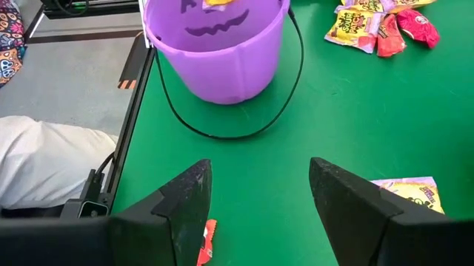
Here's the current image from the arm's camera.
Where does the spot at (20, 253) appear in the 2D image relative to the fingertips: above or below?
below
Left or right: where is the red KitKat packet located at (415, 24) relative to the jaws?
right
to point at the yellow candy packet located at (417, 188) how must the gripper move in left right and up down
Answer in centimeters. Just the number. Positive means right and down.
(20.2, 10.4)
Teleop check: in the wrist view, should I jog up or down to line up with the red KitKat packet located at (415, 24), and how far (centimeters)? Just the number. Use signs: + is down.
-8.3
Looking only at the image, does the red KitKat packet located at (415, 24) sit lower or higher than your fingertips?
higher
